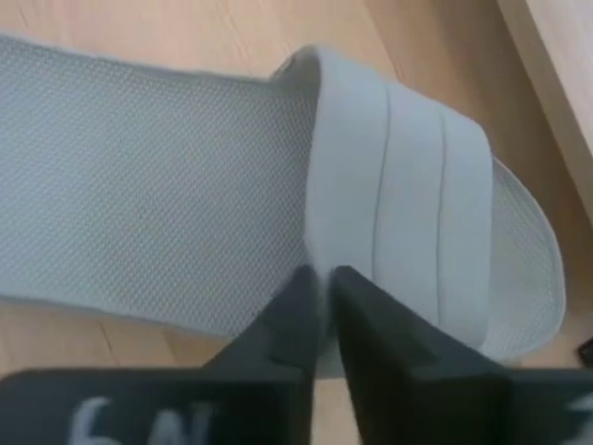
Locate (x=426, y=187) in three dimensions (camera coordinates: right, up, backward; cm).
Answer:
(3.8, 1.0, -11.6)

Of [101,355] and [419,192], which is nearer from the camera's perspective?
[419,192]

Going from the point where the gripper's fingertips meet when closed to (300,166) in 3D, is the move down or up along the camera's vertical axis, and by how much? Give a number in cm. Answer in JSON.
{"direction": "up", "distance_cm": 3.6}

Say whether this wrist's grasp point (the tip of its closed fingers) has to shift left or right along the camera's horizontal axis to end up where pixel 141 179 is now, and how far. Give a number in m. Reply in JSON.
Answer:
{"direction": "left", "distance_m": 0.064}

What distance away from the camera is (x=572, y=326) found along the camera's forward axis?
19.5 centimetres

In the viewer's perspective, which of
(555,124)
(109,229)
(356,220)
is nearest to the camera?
(356,220)

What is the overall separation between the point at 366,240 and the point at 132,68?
0.350ft

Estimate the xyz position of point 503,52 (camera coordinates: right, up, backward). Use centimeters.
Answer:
(11.1, 9.1, -21.2)

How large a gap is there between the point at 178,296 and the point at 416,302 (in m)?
0.074

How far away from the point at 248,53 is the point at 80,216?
9.8cm

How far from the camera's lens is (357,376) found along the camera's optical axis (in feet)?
0.289

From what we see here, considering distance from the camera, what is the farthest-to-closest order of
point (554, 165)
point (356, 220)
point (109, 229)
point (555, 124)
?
point (554, 165) → point (555, 124) → point (109, 229) → point (356, 220)

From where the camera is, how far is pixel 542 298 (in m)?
0.145

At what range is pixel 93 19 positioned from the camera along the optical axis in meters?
0.158

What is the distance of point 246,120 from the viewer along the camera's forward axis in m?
0.138

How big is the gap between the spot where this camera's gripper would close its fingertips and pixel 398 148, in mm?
44

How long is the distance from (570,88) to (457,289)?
0.110 m

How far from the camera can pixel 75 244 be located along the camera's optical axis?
12.8cm

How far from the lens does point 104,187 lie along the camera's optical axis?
5.31 inches

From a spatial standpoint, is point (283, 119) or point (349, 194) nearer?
point (349, 194)

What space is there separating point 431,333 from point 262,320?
3.0 cm

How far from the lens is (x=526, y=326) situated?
0.142 m

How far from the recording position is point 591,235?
0.208m

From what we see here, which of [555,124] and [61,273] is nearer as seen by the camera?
[61,273]

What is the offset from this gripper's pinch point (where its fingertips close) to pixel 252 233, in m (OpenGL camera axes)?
(-0.025, 0.014, -0.024)

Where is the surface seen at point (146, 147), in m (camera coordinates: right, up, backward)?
(-0.053, 0.027, -0.140)

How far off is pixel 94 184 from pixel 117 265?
29 millimetres
